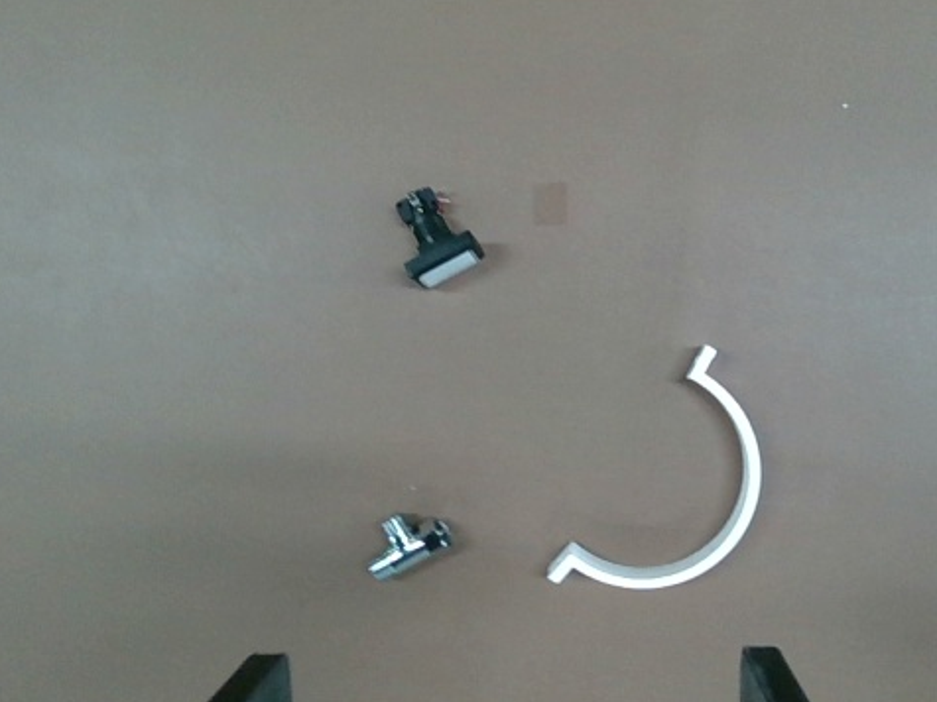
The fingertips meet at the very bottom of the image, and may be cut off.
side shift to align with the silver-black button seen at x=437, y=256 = left: 3 inches
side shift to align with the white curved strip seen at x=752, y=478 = right: 5 inches
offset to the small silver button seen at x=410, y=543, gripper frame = left: 4 inches, down: 3 inches and forward: 14 inches
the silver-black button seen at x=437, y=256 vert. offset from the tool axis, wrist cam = up: 4 inches
